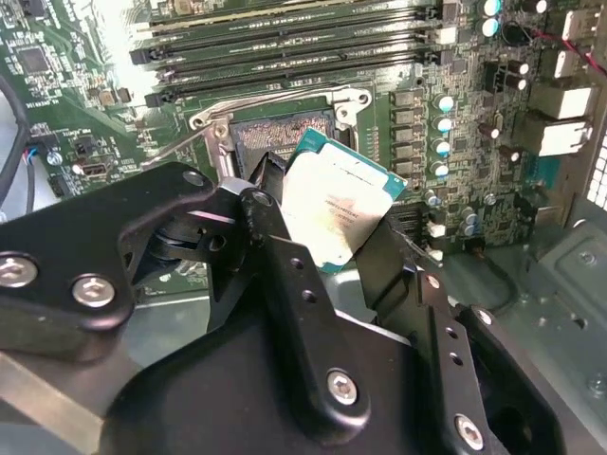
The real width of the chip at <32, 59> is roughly 1.3 centimeters.
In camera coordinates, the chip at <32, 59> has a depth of 19.1 centimeters.
